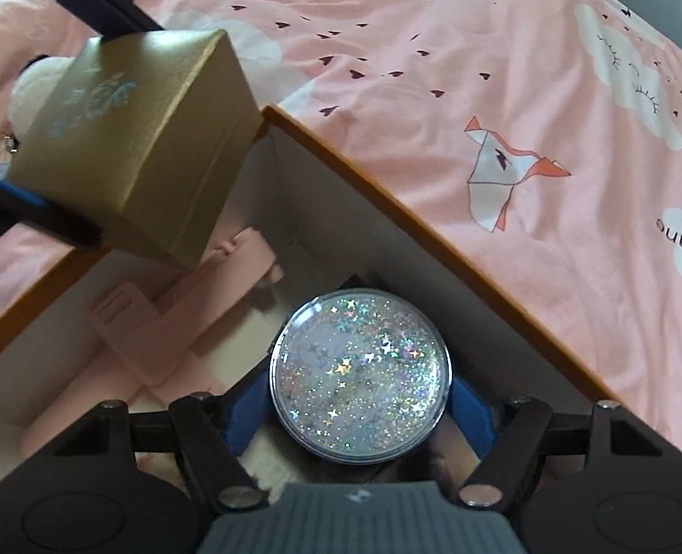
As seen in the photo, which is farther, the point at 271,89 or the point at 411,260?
the point at 271,89

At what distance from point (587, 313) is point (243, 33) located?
0.357 metres

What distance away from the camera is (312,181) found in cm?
18.0

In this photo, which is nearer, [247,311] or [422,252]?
[422,252]

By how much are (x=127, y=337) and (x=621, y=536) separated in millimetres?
188

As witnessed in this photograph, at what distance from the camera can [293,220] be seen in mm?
230

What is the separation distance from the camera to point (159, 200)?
0.091 metres

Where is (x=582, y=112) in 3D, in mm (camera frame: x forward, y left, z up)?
(355, -254, 177)

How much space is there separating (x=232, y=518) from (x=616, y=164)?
0.432 metres

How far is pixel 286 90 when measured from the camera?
11.96 inches

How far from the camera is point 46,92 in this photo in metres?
0.236

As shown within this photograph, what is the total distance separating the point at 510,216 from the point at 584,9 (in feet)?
1.490

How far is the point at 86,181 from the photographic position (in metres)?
0.083

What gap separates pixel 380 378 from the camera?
13.5cm

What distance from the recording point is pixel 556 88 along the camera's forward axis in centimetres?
36.1

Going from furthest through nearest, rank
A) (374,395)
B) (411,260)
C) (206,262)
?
(206,262), (411,260), (374,395)

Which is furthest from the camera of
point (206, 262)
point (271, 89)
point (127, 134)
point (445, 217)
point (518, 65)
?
point (518, 65)

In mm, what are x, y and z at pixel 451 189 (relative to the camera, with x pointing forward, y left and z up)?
(270, -75, 60)

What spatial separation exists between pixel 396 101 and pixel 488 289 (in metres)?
0.207

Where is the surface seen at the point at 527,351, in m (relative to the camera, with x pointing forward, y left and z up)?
(0.131, -0.065, -0.026)

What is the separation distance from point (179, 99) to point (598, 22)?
2.101 ft

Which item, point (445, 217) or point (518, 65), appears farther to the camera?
point (518, 65)

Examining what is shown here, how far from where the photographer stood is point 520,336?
130 millimetres
